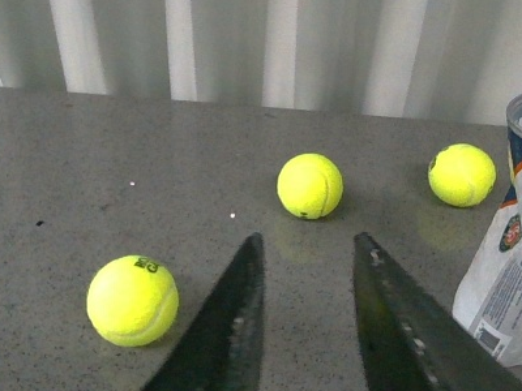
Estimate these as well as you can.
Is the yellow ball seen at x=133, y=295's width under 11 cm? Answer: yep
